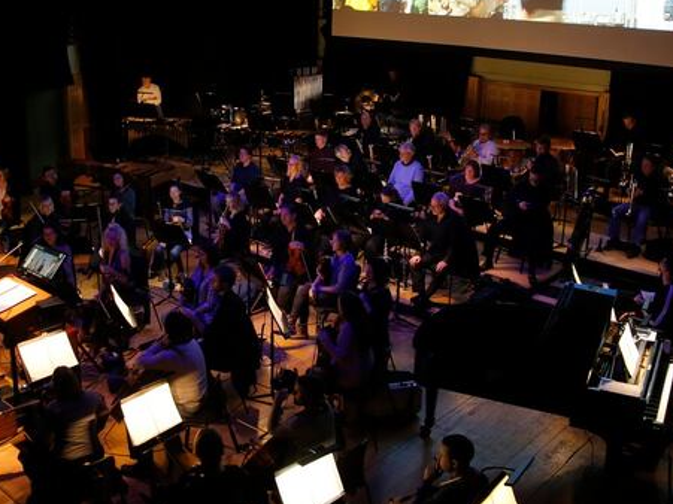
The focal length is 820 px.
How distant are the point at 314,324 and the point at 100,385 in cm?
268

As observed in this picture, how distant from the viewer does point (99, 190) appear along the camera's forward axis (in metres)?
13.9

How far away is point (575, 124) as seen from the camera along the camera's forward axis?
18081 mm

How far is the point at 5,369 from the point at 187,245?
245 cm

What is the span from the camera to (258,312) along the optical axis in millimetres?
9936

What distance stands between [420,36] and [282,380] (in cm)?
1098

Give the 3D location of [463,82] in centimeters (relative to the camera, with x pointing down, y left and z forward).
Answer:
(-384, -287, 1848)

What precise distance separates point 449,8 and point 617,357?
10.5 m

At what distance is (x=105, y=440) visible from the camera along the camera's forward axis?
7.37 metres

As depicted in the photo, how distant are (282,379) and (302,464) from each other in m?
1.87

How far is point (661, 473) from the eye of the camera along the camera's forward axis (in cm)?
713

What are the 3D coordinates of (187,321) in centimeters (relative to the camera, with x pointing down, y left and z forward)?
(55, 118, 645)

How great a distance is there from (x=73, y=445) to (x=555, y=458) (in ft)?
13.2

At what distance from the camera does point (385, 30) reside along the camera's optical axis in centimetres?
1695

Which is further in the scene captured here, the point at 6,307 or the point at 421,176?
the point at 421,176

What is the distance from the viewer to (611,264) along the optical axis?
436 inches

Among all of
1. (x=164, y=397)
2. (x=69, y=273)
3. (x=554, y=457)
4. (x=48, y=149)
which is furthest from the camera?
(x=48, y=149)

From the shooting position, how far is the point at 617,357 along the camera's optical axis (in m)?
6.71

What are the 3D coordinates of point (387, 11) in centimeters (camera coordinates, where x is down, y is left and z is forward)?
(-504, -106, 1687)

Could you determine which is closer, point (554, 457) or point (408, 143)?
point (554, 457)

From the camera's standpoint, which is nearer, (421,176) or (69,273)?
(69,273)

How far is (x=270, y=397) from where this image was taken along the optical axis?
26.4 ft

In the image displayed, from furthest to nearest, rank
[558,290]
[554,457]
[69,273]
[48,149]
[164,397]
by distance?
[48,149]
[558,290]
[69,273]
[554,457]
[164,397]
